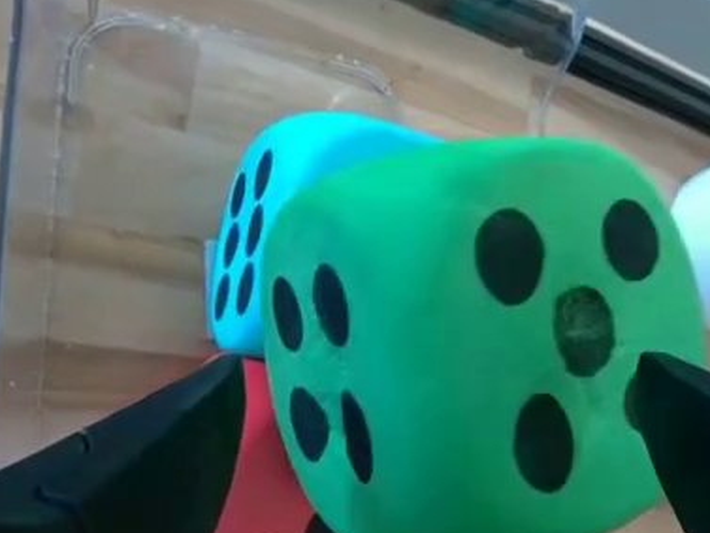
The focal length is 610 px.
[request] At what distance from the camera does the spot at (590,191) appear?
Options: 0.114 metres | 0.061 metres
[reply] 0.114 metres
[request] Say how far the spot at (277,59) is from the spot at (545,403).
Options: 0.116 metres | 0.065 metres | 0.210 metres | 0.036 metres
[reply] 0.210 metres
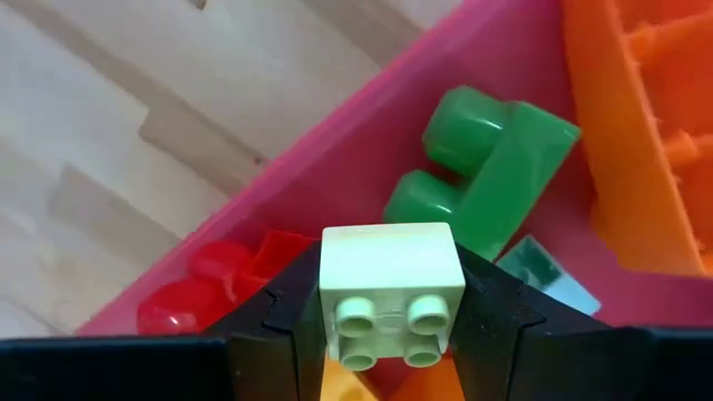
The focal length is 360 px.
[request] At what distance from the camera does the red brick at (212,287) appear?
Options: 0.263 metres | 0.124 metres | 0.059 metres | 0.555 metres
[reply] 0.124 metres
[request] Say how far the green brick at (484,167) is from the pale yellowish brick at (389,277).
Options: 0.052 metres | 0.110 metres | 0.230 metres | 0.484 metres
[reply] 0.052 metres
